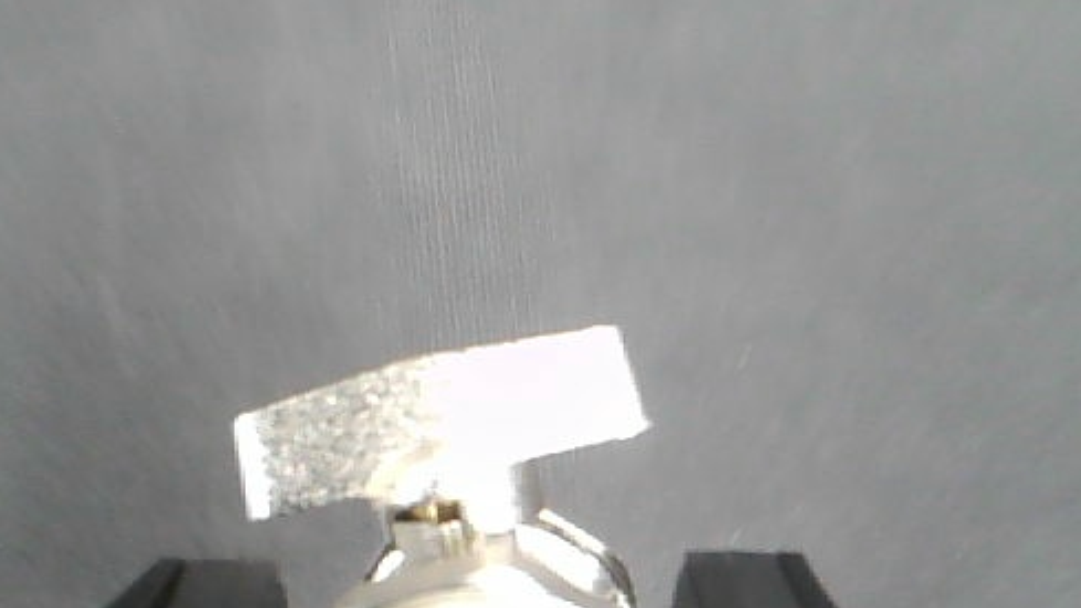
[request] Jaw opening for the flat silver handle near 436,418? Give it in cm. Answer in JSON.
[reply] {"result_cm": 1.4}
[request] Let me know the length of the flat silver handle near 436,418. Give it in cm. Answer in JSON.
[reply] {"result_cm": 4.2}
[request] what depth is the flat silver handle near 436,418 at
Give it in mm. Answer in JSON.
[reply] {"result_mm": 105}
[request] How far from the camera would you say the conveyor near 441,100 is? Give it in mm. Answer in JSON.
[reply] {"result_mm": 342}
